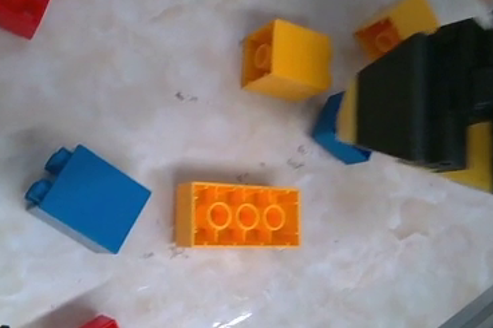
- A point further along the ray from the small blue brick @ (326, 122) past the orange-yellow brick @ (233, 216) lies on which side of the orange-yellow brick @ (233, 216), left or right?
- Left
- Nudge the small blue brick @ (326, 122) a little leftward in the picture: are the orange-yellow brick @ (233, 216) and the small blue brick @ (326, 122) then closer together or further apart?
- Closer together
